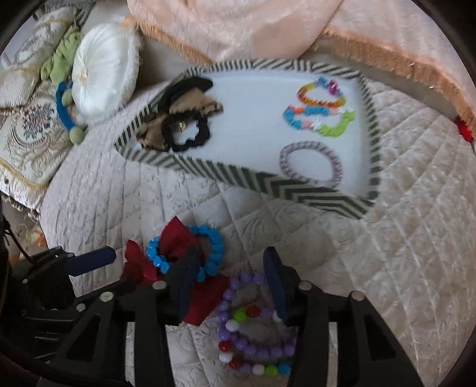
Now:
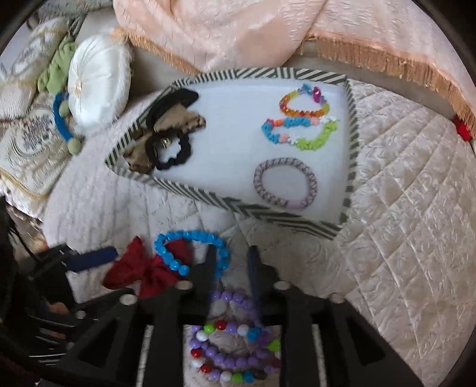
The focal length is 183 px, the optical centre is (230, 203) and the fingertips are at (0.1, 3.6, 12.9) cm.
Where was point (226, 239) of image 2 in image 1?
[254, 220]
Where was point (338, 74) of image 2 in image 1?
[353, 70]
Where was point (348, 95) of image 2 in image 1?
[363, 90]
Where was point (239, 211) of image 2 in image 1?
[269, 191]
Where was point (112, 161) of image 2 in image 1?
[121, 144]
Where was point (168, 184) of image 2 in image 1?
[190, 161]
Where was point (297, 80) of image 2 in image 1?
[313, 74]
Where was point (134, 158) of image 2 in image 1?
[147, 139]
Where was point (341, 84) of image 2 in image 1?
[355, 80]
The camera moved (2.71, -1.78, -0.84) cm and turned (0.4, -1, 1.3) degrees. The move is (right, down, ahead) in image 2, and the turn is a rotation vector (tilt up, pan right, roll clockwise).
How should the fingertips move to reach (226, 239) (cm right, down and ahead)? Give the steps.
Match in image 1: (254, 220)
Lens distortion: small
Corrected for the turn = (254, 220) rotated by (-0.4, 1, -1.3) degrees = (258, 221)
Shift in x = 258 − 226 = 32 px
Pixels from centre = 258 − 230 = 28 px
Depth = (focal length × move right − pixels from centre × move ahead) / shift = (183 × 2.71 − 28 × (-0.84)) / 32 = (495.93 − (-23.52)) / 32 = 519.45 / 32 = 16.2 cm
Right of the camera = (x − centre x) × depth / focal length = (226 − 230) × 16.2 / 183 = -0.4 cm
Down from the camera = (y − centre y) × depth / focal length = (239 − 203) × 16.2 / 183 = 3.2 cm
Offset = (right, down, depth) − fingertips = (-0.4, 3.2, 16.2) − (0.1, 3.6, 12.9) = (-0.5, -0.4, 3.3) cm
Is that point where the fingertips would close? no
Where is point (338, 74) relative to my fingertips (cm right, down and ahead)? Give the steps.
Match in image 1: (353, 70)
Lens distortion: too large to triangulate
Depth ≈ 17.3 cm
Right of the camera ≈ 15.3 cm
Down from the camera ≈ -18.2 cm
Offset = (right, down, depth) − fingertips = (15.3, -18.2, 17.3) − (0.1, 3.6, 12.9) = (15.2, -21.8, 4.4) cm
Is that point where the fingertips would close? no
